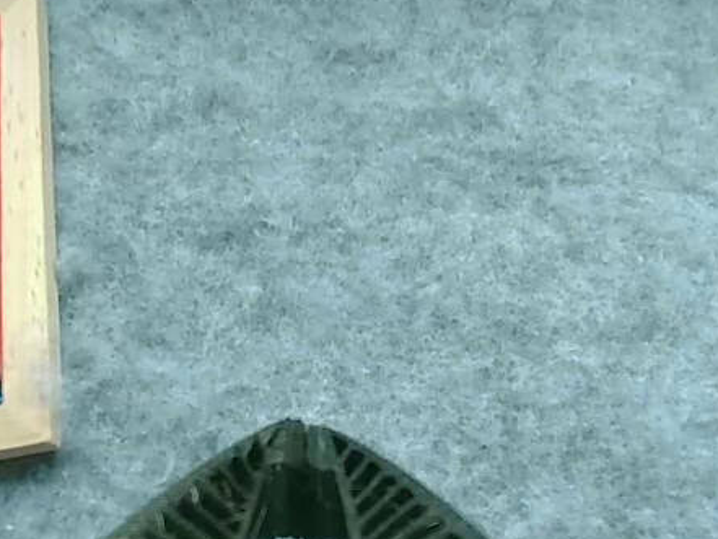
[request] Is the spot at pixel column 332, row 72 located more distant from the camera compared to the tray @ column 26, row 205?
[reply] yes
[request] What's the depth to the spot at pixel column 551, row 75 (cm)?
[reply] Roughly 20.4 cm.
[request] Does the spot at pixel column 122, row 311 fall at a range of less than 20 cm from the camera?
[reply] yes
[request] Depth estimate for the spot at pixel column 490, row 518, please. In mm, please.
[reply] Close to 153 mm.
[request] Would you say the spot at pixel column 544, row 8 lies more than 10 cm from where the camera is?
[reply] yes
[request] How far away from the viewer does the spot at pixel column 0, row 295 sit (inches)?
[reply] 6.2 in, roughly.
